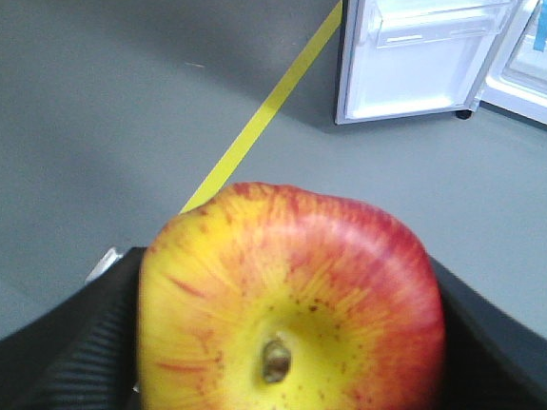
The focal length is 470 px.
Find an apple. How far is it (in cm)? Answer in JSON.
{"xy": [290, 298], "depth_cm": 9.6}
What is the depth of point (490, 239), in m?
1.204
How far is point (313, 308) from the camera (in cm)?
9.7
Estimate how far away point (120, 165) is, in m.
1.360
